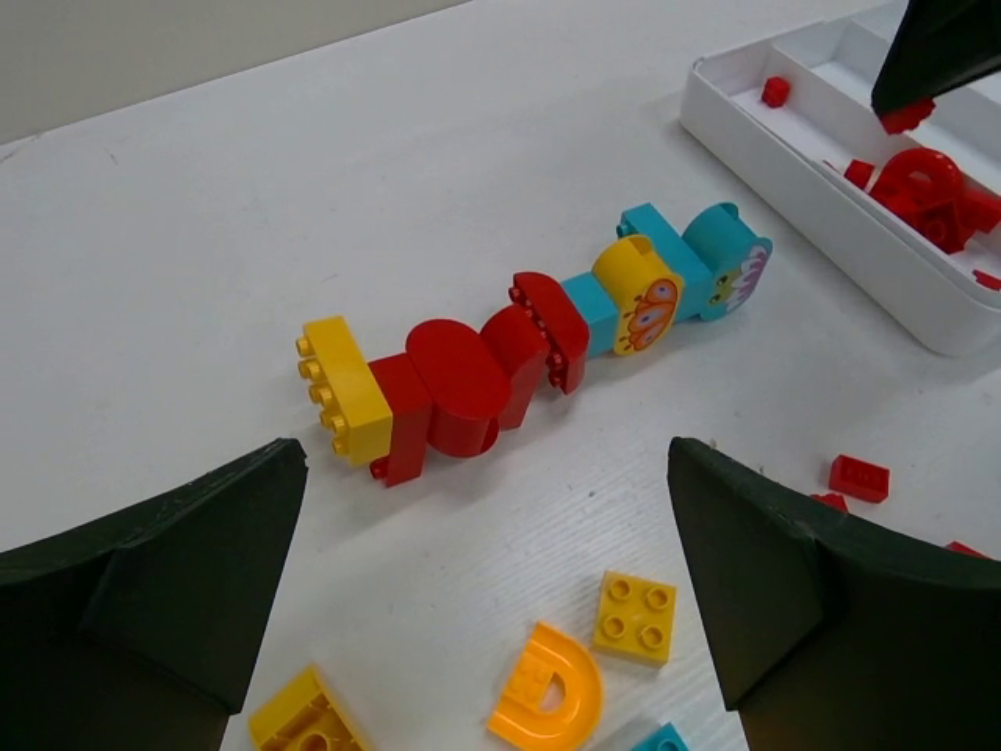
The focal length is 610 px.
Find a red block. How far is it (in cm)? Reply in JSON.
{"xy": [398, 379], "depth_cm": 27.3}
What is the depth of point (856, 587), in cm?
7.0
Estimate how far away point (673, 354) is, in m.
0.352
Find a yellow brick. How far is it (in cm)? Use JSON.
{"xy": [634, 625], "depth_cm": 25.6}
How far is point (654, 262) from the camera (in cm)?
31.3
